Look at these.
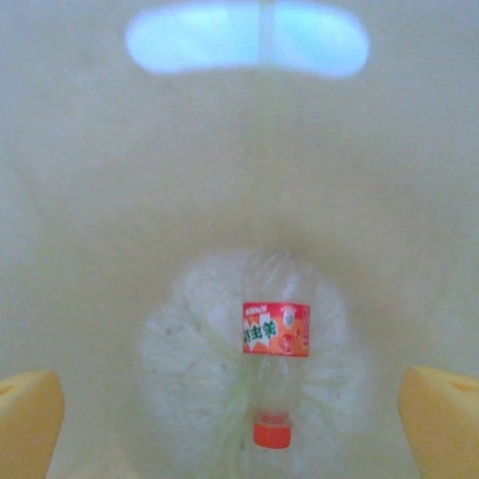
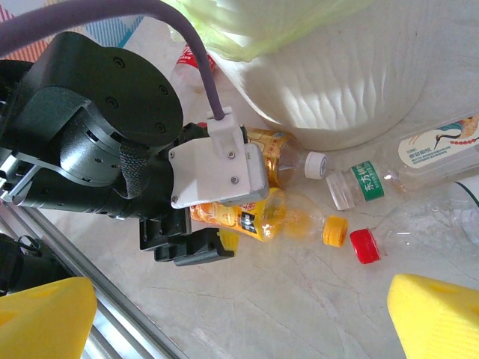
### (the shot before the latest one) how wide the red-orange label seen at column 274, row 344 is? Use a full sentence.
The physical width of the red-orange label seen at column 274, row 344 comes out to 55 mm.

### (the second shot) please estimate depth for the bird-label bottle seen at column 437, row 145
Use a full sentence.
The bird-label bottle seen at column 437, row 145 is at a depth of 263 mm.

